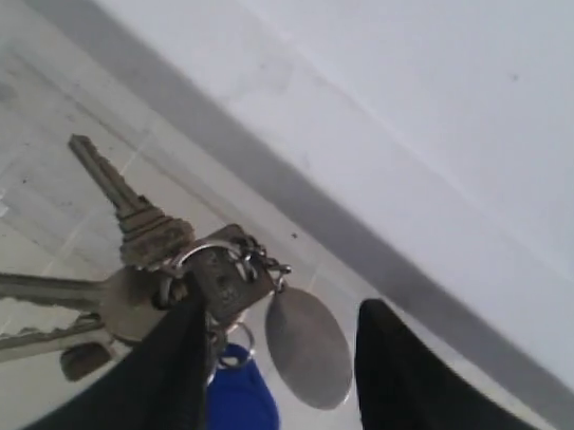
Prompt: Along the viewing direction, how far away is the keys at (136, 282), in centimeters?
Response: around 12 centimeters

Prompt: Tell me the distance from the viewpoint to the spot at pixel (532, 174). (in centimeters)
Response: around 12 centimeters

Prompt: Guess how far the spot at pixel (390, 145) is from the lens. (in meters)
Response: around 0.10 meters

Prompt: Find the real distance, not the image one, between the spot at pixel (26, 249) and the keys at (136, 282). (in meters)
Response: around 0.19 meters

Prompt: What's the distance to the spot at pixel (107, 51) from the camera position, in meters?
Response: around 0.09 meters

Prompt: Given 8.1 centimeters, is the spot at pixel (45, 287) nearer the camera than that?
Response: no

